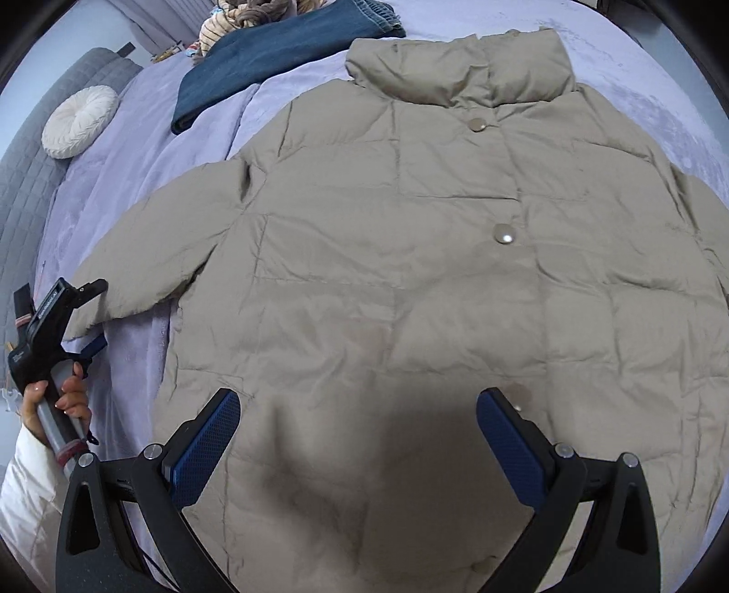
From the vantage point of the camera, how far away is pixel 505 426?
0.080 m

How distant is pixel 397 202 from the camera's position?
0.183 meters

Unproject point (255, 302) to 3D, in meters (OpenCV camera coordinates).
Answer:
(-0.071, -0.006, 0.184)

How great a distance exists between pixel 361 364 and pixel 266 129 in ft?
0.816

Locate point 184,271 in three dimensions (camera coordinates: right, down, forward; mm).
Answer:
(-150, -34, 208)

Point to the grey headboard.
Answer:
(32, 183)

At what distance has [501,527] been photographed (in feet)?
0.321

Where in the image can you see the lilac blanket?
(137,151)

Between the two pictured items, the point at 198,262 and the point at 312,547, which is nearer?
the point at 312,547

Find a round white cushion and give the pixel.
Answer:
[80, 121]

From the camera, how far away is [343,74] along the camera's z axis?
265 mm

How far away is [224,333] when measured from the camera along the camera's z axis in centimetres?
18.5

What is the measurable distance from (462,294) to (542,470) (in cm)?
10.5

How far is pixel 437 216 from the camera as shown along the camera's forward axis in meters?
0.174

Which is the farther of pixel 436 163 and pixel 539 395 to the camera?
pixel 436 163

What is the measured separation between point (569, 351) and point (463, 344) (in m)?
0.067

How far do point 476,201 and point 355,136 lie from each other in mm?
114

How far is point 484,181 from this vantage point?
0.171 metres

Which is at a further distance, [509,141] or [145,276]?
[145,276]

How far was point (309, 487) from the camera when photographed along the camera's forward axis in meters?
0.134
